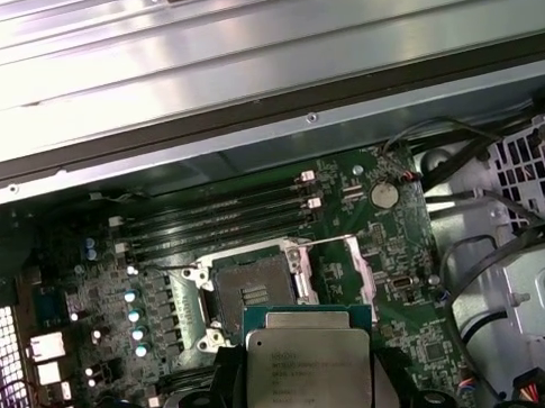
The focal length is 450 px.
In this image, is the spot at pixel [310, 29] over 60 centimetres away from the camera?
nope
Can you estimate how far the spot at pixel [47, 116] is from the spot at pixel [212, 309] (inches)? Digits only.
9
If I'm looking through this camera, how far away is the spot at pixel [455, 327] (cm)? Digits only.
33
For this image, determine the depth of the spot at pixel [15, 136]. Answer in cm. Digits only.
38
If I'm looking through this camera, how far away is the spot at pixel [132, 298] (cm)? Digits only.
34
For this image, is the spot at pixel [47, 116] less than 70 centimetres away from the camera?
yep
